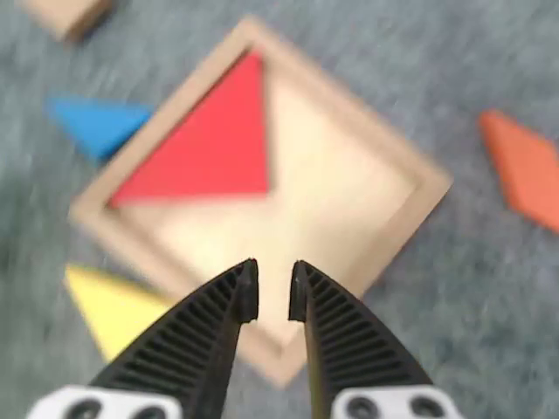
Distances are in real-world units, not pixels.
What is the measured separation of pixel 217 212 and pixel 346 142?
0.069 metres

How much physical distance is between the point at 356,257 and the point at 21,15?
192mm

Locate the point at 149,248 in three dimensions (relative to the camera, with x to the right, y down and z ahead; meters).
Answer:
(-0.060, 0.017, 0.170)

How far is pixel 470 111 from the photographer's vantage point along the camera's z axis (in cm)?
19.4

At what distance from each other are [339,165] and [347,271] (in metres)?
0.050

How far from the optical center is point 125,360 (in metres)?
0.079

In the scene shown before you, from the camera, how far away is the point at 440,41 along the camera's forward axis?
0.645ft

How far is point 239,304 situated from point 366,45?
0.147m

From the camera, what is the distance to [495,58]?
198 millimetres

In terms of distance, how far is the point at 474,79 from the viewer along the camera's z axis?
7.70 inches

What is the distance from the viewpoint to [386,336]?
0.093m

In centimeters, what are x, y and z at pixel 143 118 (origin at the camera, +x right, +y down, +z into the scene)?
(-6.3, -4.0, 17.3)

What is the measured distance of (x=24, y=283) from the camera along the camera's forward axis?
172 millimetres

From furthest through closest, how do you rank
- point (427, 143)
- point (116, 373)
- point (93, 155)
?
point (427, 143) > point (93, 155) > point (116, 373)

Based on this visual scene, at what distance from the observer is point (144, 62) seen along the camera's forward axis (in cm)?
18.4

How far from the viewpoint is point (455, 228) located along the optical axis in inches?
7.39

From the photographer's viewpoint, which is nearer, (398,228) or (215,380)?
(215,380)

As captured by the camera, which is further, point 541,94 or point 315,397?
point 541,94

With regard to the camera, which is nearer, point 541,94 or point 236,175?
point 236,175

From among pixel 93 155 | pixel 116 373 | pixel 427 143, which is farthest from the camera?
pixel 427 143

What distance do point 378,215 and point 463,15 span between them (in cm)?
11.2

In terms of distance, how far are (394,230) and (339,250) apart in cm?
2.6

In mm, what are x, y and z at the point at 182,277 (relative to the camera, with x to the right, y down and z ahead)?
(-46, 29, 170)
